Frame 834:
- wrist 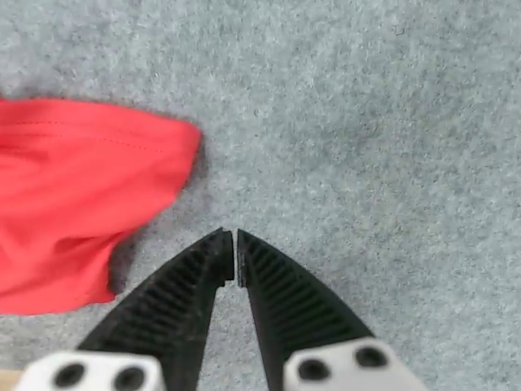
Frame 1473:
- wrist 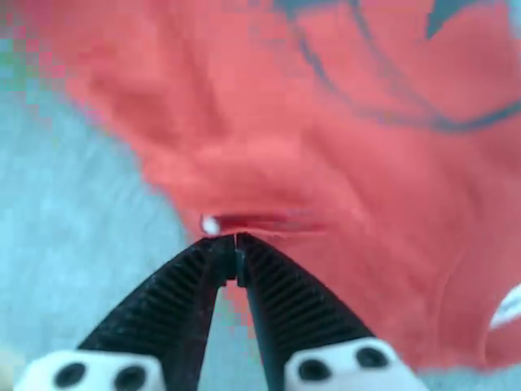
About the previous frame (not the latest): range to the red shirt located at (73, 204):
17.2 cm
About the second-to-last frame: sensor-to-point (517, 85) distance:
20.7 cm
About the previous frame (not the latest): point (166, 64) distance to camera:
17.6 cm
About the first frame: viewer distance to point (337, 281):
22.1 cm
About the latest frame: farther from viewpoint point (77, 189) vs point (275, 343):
Point (77, 189)
